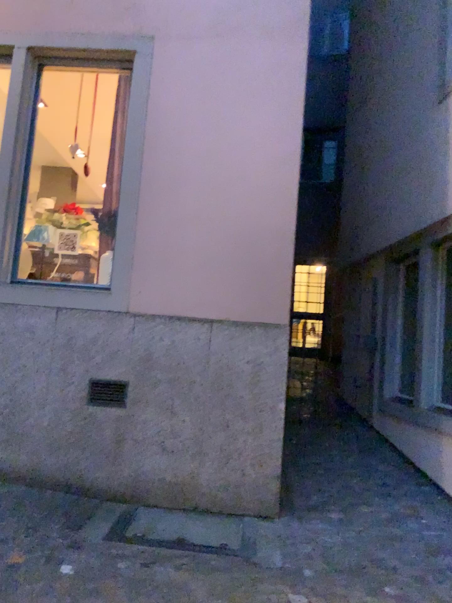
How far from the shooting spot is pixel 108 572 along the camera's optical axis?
2576 millimetres

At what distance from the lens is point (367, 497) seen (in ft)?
13.1

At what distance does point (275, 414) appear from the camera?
3756 millimetres

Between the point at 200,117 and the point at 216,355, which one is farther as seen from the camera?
the point at 200,117

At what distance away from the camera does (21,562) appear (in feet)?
8.45

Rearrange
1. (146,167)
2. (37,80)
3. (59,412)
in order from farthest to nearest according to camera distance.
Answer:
(37,80) → (146,167) → (59,412)

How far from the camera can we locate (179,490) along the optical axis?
12.1 ft

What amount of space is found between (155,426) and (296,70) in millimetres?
3097

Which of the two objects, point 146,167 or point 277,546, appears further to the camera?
point 146,167

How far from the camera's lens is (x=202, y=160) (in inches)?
159

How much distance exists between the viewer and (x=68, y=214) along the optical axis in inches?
168

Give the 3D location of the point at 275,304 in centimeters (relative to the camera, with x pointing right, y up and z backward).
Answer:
(39, -7, -388)

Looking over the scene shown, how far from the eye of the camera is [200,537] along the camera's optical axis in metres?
3.19

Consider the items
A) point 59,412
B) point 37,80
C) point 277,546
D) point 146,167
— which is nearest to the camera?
point 277,546

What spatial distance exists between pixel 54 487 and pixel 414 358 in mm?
3370

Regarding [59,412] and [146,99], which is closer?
[59,412]

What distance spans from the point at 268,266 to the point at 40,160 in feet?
7.58

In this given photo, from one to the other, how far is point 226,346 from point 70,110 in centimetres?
265

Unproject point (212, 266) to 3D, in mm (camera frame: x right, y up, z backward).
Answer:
(-105, 228, -3945)

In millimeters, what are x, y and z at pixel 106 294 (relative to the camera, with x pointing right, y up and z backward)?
(-950, 4, -3967)

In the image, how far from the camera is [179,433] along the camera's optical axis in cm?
375

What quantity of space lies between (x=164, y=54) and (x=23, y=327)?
99.7 inches

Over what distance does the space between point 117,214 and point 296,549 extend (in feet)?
9.10
